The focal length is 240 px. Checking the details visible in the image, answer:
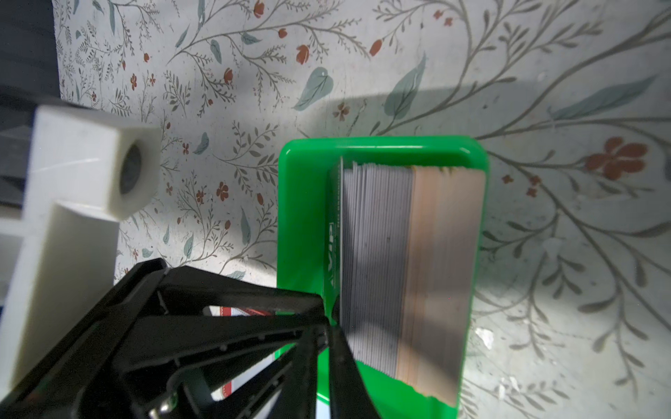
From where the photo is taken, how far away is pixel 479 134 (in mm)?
115

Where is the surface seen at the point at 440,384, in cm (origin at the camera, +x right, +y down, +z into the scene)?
(4.5, 6.5, 9.1)

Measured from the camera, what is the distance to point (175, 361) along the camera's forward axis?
8.5 centimetres

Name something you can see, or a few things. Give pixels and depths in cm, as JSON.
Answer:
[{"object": "card holder", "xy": [302, 230], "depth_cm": 14.0}]

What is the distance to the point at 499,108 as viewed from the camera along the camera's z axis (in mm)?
110

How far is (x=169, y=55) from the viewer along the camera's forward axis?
0.241 m

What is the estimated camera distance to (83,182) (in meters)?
0.070

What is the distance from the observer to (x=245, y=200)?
203 millimetres

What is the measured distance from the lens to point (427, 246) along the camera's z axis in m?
0.089

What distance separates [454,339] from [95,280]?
145mm

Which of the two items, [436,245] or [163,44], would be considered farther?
[163,44]

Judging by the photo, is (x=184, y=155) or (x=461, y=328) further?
(x=184, y=155)

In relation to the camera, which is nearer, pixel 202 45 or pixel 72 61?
pixel 202 45

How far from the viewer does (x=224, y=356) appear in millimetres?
93

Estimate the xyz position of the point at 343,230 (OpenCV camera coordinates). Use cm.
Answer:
(0.9, 1.1, 10.7)

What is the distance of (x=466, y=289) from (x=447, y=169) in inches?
1.61

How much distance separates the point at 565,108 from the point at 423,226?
0.080 m

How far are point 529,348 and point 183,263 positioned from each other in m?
0.297
